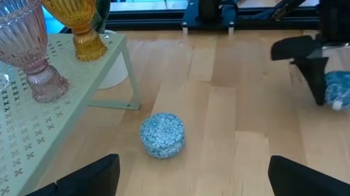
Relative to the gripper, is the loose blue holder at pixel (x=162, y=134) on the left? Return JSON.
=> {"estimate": true}
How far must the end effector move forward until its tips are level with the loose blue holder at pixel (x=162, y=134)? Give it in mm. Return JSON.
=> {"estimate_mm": 198}
